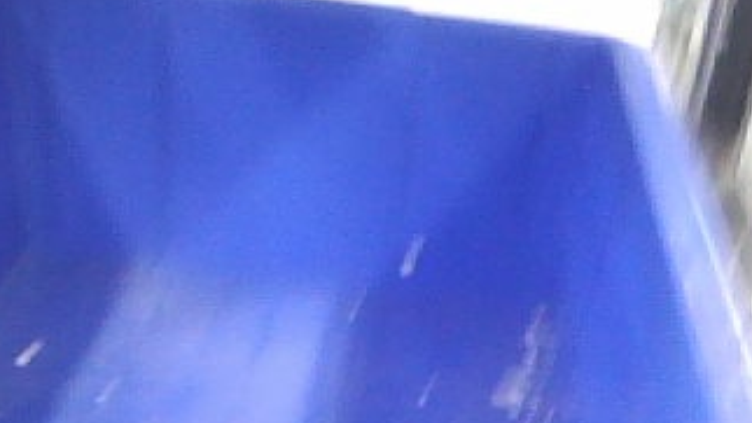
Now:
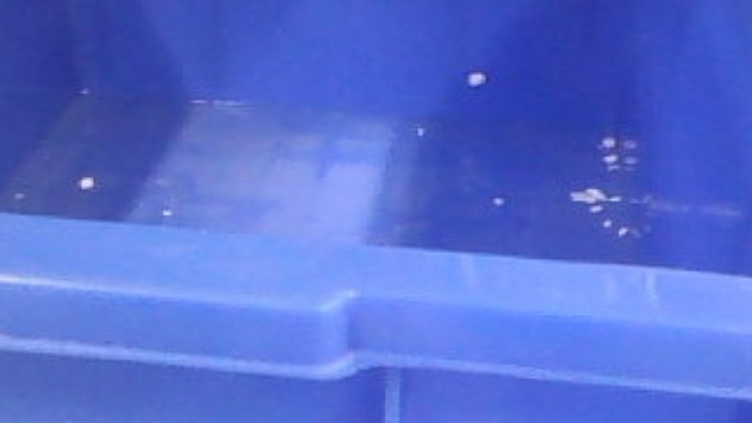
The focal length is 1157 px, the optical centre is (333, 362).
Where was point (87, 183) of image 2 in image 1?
[24, 359]
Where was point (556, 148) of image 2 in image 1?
[483, 336]
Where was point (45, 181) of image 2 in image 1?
out of view
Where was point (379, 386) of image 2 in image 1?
out of view
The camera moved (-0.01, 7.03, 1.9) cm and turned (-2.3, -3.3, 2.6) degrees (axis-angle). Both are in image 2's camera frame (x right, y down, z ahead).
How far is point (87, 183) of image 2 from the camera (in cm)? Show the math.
Match in image 1: (24, 359)
Lens distortion: small
With the camera's turn undone = (24, 359) rotated by (2.3, 3.3, -2.6) degrees = (93, 325)
Parallax in y = 325 - 183 = 142 px
Pixels from centre = 325 - 362 = -37 px
Depth = (focal length × move down - pixels from centre × move ahead) / parallax = (1157 × 7.03 - (-37) × 1.9) / 142 = (8133.71 - (-70.3)) / 142 = 8204.01 / 142 = 57.8 cm
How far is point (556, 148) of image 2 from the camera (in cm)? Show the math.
Match in image 1: (483, 336)
Lens distortion: small
With the camera's turn undone = (483, 336) rotated by (2.3, 3.3, -2.6) degrees = (549, 281)
Parallax in y = 281 - 148 = 133 px
Pixels from centre = 281 - 362 = -81 px
Depth = (focal length × move down - pixels from centre × move ahead) / parallax = (1157 × 7.03 - (-81) × 1.9) / 133 = (8133.71 - (-153.9)) / 133 = 8287.61 / 133 = 62.3 cm
